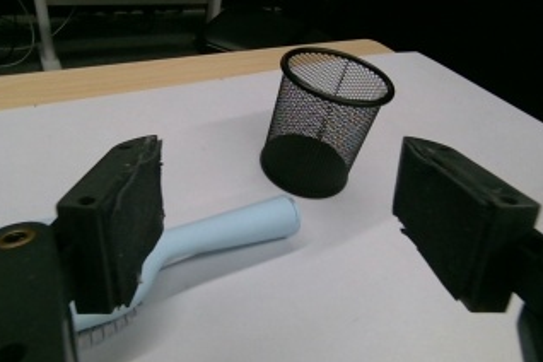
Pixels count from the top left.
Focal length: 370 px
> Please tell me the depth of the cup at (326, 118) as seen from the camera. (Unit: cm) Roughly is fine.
27 cm or so.
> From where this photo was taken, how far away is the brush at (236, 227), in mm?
Around 246 mm.
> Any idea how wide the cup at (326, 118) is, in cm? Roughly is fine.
7 cm or so.
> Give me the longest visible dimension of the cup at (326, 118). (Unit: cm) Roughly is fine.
About 13 cm.
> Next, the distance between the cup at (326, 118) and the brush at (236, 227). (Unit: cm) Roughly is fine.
It comes to 10 cm.
